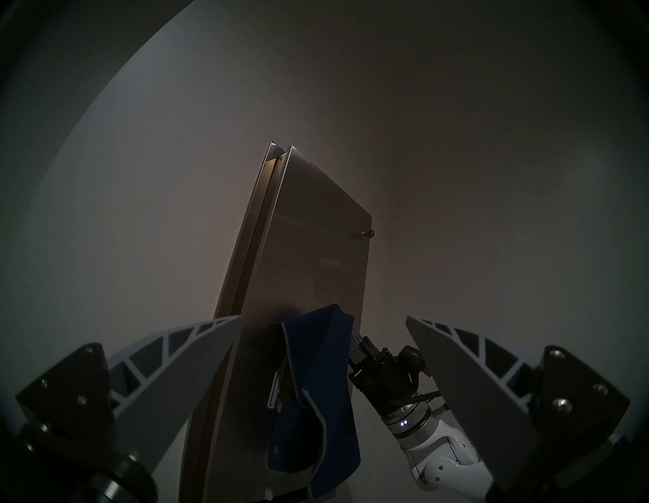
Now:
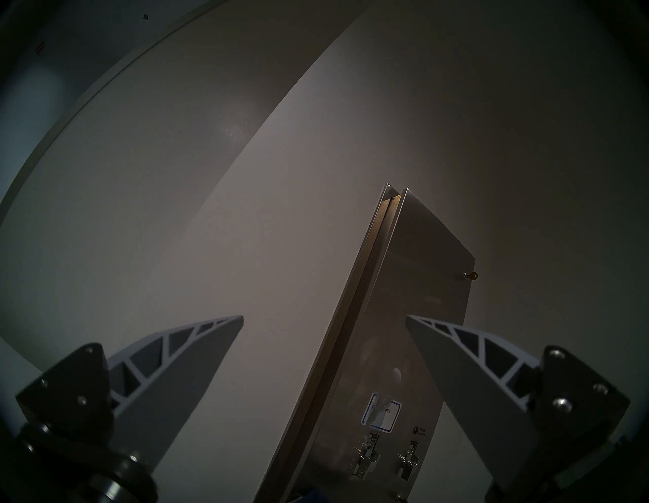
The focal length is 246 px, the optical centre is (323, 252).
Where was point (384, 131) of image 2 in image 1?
[266, 83]
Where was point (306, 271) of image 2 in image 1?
[178, 247]
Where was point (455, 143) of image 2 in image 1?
[347, 100]
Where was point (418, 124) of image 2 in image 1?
[306, 78]
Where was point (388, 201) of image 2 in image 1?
[273, 161]
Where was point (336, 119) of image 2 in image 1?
[207, 68]
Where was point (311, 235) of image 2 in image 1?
[180, 204]
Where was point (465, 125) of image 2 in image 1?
[358, 83]
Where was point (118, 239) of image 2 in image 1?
out of view
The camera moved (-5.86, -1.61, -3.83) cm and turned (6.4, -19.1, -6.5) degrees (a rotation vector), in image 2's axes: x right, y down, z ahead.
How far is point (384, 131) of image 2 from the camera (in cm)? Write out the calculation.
Match in image 1: (266, 83)
Lens distortion: too large to triangulate
Depth ≈ 58.6 cm
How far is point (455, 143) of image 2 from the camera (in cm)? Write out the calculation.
Match in image 1: (347, 100)
Lens distortion: too large to triangulate
Depth ≈ 75.5 cm
